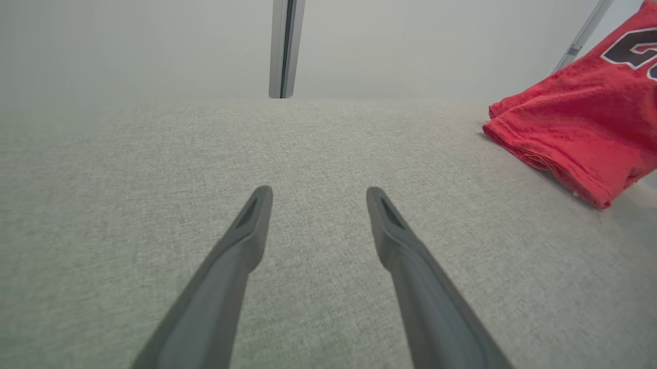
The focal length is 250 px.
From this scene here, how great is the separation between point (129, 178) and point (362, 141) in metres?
0.20

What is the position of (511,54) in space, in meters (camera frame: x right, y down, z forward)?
(0.613, -0.408, 0.819)

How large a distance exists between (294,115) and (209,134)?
0.09 m

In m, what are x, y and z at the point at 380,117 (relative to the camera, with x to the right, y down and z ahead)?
(0.064, -0.073, 0.312)

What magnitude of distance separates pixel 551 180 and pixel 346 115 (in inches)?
9.37

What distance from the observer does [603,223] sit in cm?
23.0

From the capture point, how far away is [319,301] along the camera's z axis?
0.13 metres

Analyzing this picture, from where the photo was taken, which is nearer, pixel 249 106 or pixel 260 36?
pixel 249 106

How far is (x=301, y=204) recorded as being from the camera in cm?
17.3

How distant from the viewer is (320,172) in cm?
20.4

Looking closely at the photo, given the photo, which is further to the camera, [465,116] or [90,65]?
[90,65]

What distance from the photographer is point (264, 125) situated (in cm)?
25.0

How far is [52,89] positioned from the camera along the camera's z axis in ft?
1.48

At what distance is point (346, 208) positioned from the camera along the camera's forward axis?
0.582ft

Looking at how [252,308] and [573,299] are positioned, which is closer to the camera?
[252,308]

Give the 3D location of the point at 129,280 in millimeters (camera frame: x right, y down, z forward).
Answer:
(-95, 50, 117)

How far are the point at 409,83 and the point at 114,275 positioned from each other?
2.636 feet

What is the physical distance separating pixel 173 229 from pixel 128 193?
4.5 cm

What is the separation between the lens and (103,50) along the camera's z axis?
1.464ft

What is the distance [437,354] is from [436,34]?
2.690 ft

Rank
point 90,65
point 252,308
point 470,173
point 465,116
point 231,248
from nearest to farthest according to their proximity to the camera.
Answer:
point 231,248 < point 252,308 < point 470,173 < point 465,116 < point 90,65

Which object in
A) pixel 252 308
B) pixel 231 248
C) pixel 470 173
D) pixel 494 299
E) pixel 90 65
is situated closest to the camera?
pixel 231 248

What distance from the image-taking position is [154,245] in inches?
5.21
